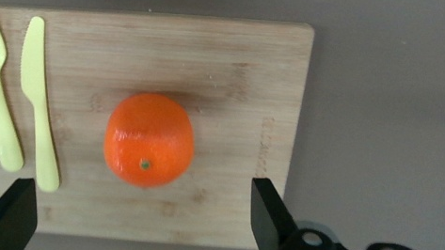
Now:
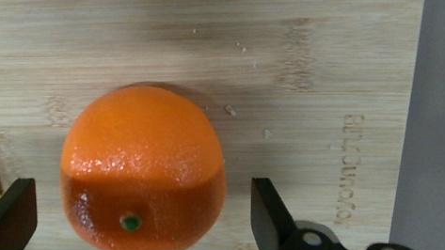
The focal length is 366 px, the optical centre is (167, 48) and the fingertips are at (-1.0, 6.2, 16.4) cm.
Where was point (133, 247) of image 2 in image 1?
[143, 178]
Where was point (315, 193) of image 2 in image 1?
[244, 160]
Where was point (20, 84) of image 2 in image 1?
[76, 85]
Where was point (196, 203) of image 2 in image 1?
[178, 160]
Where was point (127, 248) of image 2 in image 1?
[140, 179]
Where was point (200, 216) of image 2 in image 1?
[179, 166]
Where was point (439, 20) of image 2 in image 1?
[319, 69]
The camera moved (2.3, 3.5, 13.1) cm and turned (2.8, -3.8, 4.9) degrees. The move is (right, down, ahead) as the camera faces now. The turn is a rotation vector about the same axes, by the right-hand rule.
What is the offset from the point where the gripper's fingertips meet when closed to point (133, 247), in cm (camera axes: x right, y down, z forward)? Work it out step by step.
Match in image 1: (143, 178)
Lens distortion: small
Without the rotation = (143, 178) rotated by (-2.8, 3.8, -4.9) degrees = (179, 199)
Parallax in y = 199 − 247 = -48 px
Pixels from centre = 199 − 48 = 151 px
Depth = (focal length × move down − pixels from centre × move ahead) / parallax = (366 × 3.5 − 151 × 13.1) / (-48) = (1281 − 1978.1) / (-48) = -697.1 / (-48) = 14.5 cm
Right of the camera = (x − centre x) × depth / focal length = (133 − 167) × 14.5 / 366 = -1.3 cm
Down from the camera = (y − centre y) × depth / focal length = (247 − 48) × 14.5 / 366 = 7.9 cm
Offset = (right, down, depth) − fingertips = (-1.3, 7.9, 14.5) − (-1.0, 6.2, 16.4) = (-0.3, 1.7, -1.9) cm
Would the fingertips close on that exact spot? maybe
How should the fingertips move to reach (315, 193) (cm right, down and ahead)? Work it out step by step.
Match in image 1: (244, 160)
Lens distortion: small
Without the rotation = (244, 160) rotated by (-2.8, 3.8, -4.9) degrees = (282, 174)
Parallax in x = 282 − 315 = -33 px
Pixels from centre = 282 − 167 = 115 px
Depth = (focal length × move right − pixels from centre × move ahead) / parallax = (366 × 2.3 − 115 × 13.1) / (-33) = (841.8 − 1506.5) / (-33) = -664.7 / (-33) = 20.1 cm
Right of the camera ≈ 8.3 cm
Down from the camera ≈ 8.1 cm
Offset = (right, down, depth) − fingertips = (8.3, 8.1, 20.1) − (-1.0, 6.2, 16.4) = (9.3, 1.9, 3.7) cm
Would the fingertips close on that exact spot? no
